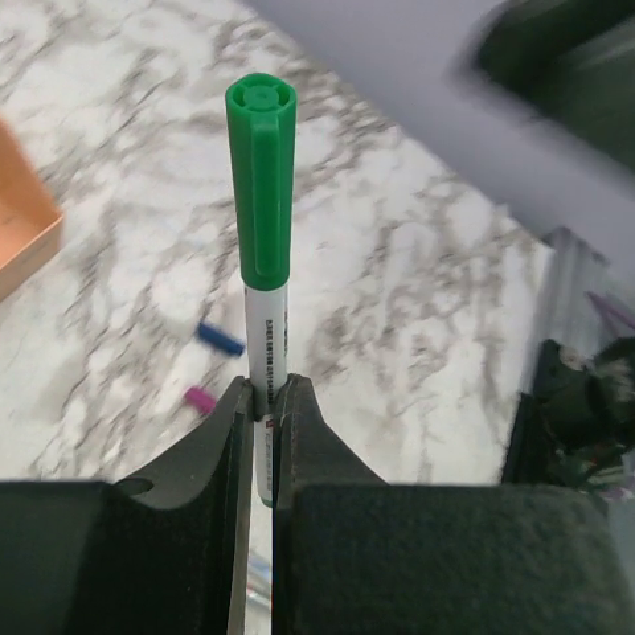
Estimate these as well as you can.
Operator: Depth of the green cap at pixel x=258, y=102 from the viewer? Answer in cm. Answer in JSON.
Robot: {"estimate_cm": 8.7}
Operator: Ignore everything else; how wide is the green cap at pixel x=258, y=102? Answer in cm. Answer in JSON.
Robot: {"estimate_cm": 1.1}
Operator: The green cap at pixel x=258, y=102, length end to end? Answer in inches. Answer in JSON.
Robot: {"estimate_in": 1.7}
